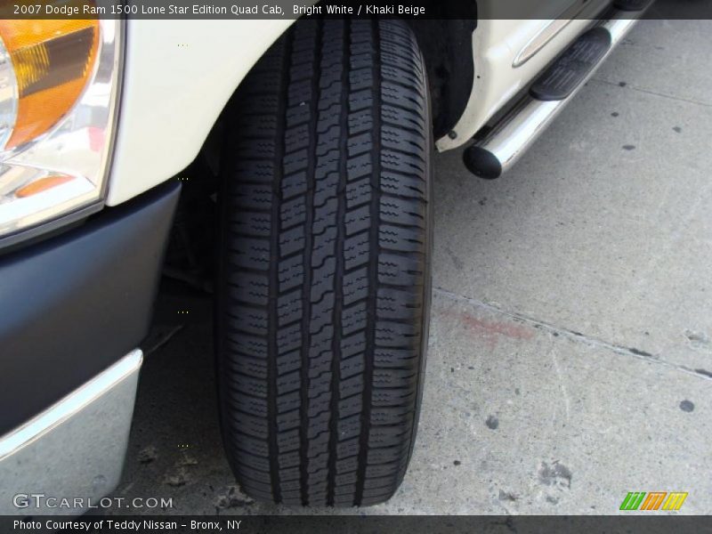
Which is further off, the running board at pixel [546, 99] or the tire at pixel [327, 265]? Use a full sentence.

Ranking the running board at pixel [546, 99] and the tire at pixel [327, 265] by depth, the farther comes out as the running board.

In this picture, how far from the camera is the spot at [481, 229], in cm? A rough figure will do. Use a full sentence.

The distance between the lens and the spot at [481, 229] is 259 centimeters.

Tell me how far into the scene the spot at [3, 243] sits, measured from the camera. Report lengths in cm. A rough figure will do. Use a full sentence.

The spot at [3, 243] sits 126 centimeters from the camera.

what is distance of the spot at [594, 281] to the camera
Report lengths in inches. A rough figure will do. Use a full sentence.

Relative to the camera, the spot at [594, 281] sits at a depth of 96 inches.

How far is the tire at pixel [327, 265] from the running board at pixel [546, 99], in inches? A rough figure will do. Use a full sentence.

Measured in 3D, the distance from the tire at pixel [327, 265] to the running board at pixel [546, 99] is 35 inches.

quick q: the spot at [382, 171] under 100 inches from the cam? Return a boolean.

true

